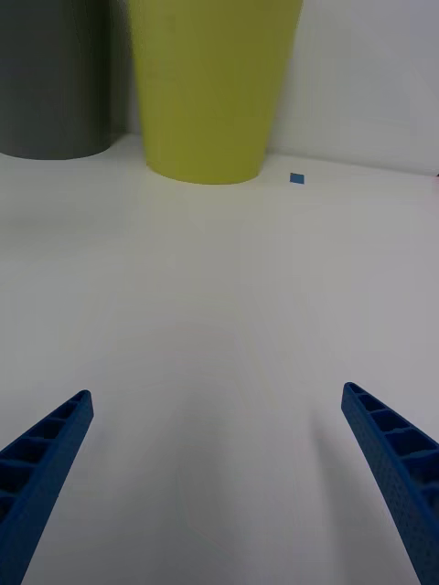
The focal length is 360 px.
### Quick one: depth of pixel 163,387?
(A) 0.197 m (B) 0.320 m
(A) 0.197 m

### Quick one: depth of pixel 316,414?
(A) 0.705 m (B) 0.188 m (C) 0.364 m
(B) 0.188 m

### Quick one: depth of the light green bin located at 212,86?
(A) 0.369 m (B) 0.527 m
(A) 0.369 m

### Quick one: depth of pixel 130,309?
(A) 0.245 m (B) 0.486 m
(A) 0.245 m

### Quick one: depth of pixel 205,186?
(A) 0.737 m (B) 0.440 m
(B) 0.440 m

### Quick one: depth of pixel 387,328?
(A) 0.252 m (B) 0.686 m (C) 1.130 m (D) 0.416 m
(A) 0.252 m

